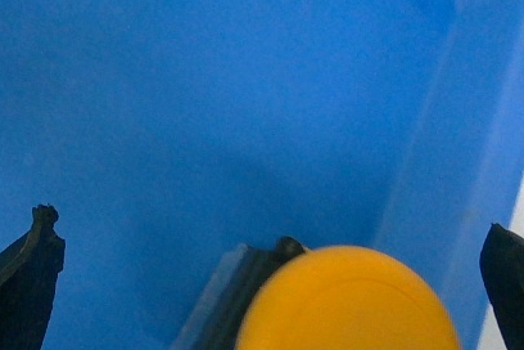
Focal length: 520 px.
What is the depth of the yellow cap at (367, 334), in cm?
8.2
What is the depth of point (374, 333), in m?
0.08
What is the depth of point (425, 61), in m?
0.19
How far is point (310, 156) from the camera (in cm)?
16.8
